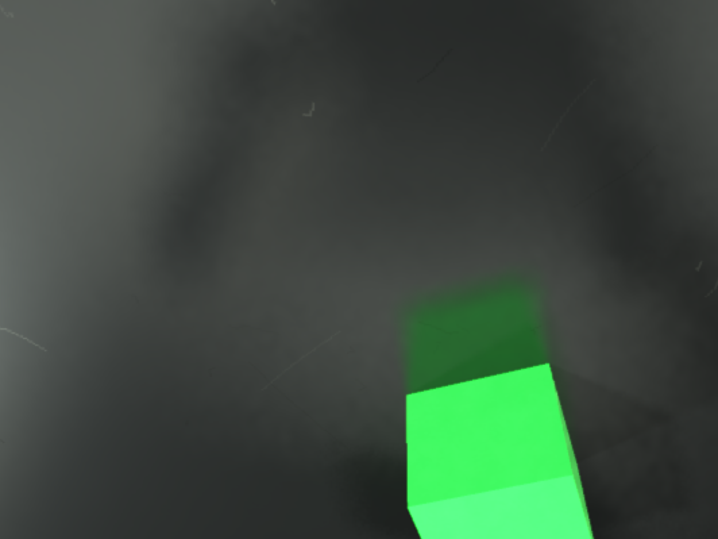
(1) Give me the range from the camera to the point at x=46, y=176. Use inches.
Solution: 5.3 inches
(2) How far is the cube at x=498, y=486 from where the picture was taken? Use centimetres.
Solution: 13.3 centimetres
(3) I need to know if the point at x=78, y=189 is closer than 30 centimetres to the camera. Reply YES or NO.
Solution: YES
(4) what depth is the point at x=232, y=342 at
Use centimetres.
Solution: 15.1 centimetres
